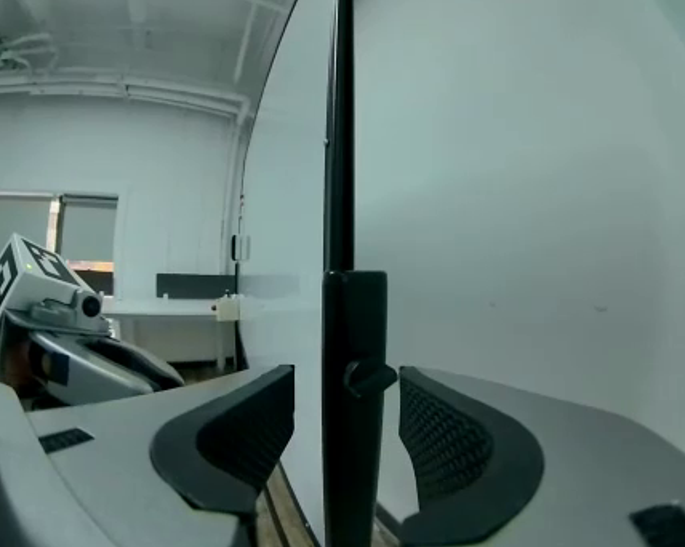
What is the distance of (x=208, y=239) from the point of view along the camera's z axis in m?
2.33

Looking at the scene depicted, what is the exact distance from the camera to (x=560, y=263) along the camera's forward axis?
37.9 cm

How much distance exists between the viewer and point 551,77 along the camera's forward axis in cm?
31.6

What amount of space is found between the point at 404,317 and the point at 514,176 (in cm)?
51.3

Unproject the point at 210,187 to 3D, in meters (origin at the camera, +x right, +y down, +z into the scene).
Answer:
(-1.412, -0.883, 2.292)

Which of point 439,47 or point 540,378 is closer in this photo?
point 540,378

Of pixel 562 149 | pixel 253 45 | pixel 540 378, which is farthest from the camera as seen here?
pixel 253 45

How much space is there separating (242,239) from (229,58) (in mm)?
2702

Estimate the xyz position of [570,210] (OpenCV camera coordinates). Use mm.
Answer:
(443, -112, 350)

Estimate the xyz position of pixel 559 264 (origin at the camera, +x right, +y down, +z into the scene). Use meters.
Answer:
(0.430, -0.007, 0.383)

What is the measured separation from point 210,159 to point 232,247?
190.5 centimetres

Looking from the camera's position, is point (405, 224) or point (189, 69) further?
point (189, 69)

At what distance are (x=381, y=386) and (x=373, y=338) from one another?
1.07 inches

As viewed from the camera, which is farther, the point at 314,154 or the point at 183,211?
the point at 183,211

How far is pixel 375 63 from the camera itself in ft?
2.82

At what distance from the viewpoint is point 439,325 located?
0.66 meters

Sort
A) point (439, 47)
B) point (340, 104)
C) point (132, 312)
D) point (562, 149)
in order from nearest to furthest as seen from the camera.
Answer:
point (340, 104), point (562, 149), point (439, 47), point (132, 312)

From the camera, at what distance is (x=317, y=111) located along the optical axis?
0.673 feet

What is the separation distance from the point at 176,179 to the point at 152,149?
0.43 meters

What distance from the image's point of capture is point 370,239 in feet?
3.00

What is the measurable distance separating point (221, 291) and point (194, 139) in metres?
1.66

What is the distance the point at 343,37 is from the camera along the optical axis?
0.472 ft

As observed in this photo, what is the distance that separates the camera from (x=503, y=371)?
0.50 m
